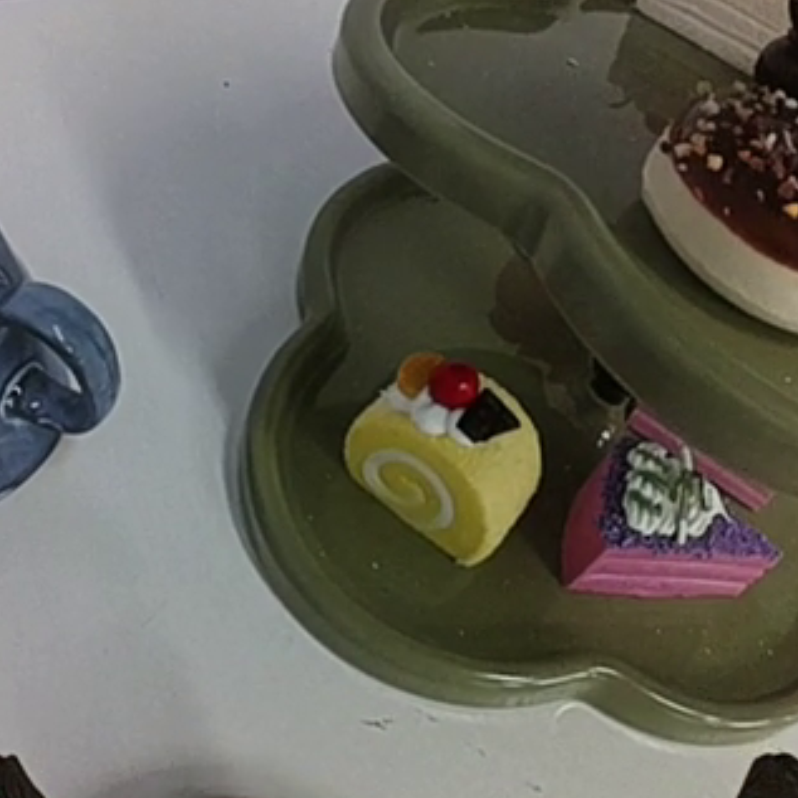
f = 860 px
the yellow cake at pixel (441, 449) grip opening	5.7cm
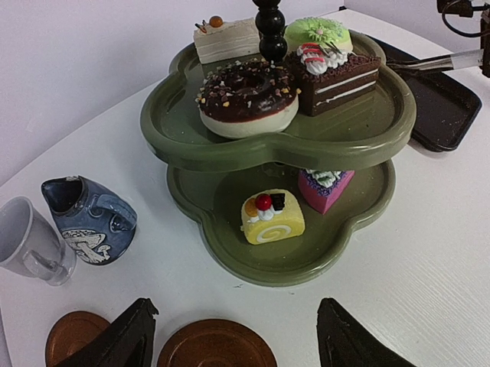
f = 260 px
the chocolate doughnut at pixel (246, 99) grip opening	6.3cm
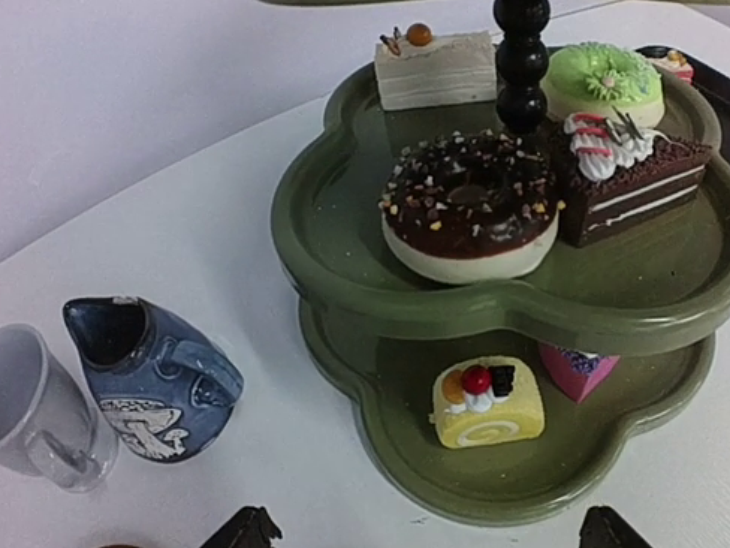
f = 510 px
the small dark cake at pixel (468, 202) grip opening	6.5cm
